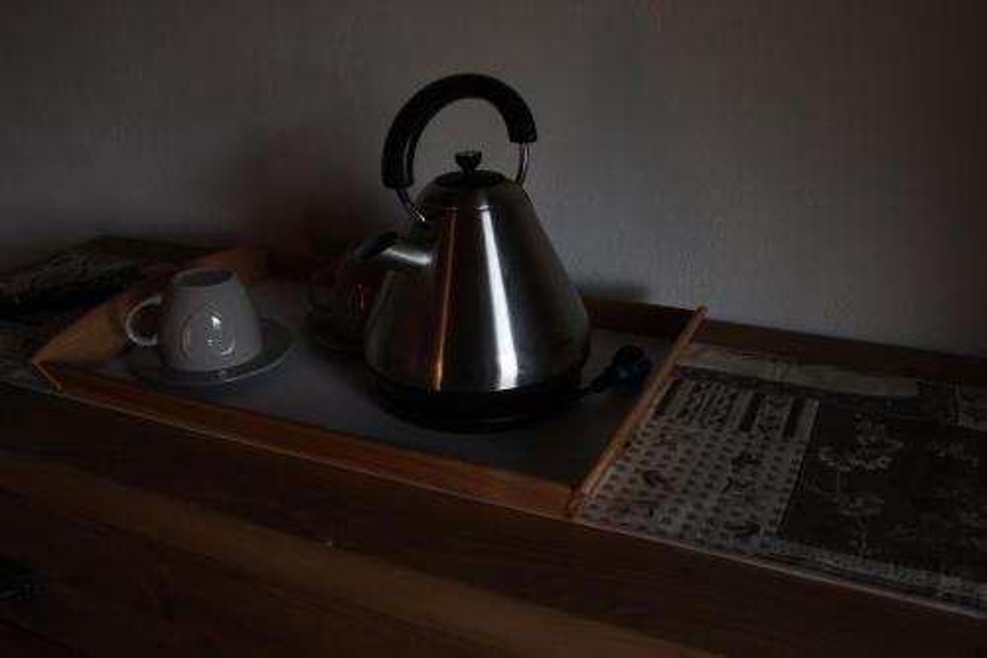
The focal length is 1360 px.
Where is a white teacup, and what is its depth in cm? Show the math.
Pixel: (202, 321)
Edge pixels: (127, 319), (259, 325)
Span in the image = √((259 − 127)² + (325 − 319)²) = 132 px
True span ≈ 11.4 cm
Distance = focal length × true span ÷ span in the image = 1360 × 11.4 ÷ 132 = 117.5 cm
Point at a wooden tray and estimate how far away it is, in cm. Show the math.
Pixel: (358, 415)
Edge pixels: (38, 362), (630, 427)
Span in the image = √((630 − 38)² + (427 − 362)²) = 596 px
True span ≈ 48.3 cm
Distance = focal length × true span ÷ span in the image = 1360 × 48.3 ÷ 596 = 110.2 cm
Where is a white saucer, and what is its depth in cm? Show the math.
Pixel: (214, 378)
Edge pixels: (133, 374), (291, 348)
Span in the image = √((291 − 133)² + (374 − 348)²) = 160 px
True span ≈ 14.2 cm
Distance = focal length × true span ÷ span in the image = 1360 × 14.2 ÷ 160 = 120.7 cm
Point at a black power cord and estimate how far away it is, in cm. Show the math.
Pixel: (620, 370)
Edge pixels: (577, 396), (646, 356)
Span in the image = √((646 − 577)² + (396 − 356)²) = 80 px
True span ≈ 6.6 cm
Distance = focal length × true span ÷ span in the image = 1360 × 6.6 ÷ 80 = 112.2 cm
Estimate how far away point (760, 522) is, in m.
0.979
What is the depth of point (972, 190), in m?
1.136
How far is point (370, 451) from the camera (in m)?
1.037
